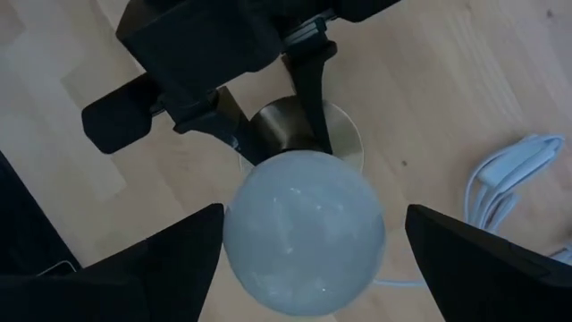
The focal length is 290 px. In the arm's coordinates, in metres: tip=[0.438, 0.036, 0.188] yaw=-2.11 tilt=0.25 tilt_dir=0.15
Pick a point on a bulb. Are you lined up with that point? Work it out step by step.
Bulb: at (304, 231)
Where the gripper would land: (316, 212)
Gap right in the image ≈ -0.003 m
Gap up in the image ≈ -0.003 m
Image right, in the arm's axes = (cos(yaw), sin(yaw)) = (cos(-2.11), sin(-2.11)) = (-0.513, -0.858)
Image up, in the arm's axes = (-sin(yaw), cos(yaw)) = (0.858, -0.513)
Move = gap right · image right + gap up · image up = -0.003 · (-0.513, -0.858) + (-0.003) · (0.858, -0.513) = (-0.001, 0.004) m
New position = tip + move = (0.438, 0.036) + (-0.001, 0.004) = (0.437, 0.040) m
Distance to move = √((-0.001)² + 0.004²) = 0.004 m
Lined up (within 0.02 m)? 0.004 < 0.02, so yes
